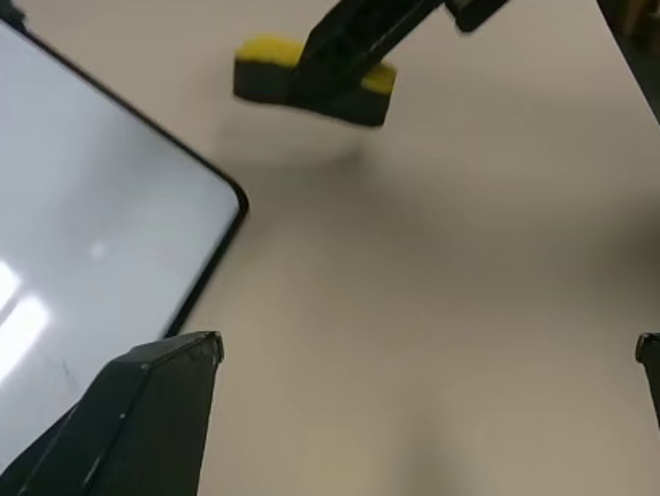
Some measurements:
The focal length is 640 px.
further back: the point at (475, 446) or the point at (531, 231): point at (531, 231)
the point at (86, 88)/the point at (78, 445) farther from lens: point at (86, 88)
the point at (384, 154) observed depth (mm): 314
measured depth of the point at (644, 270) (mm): 240
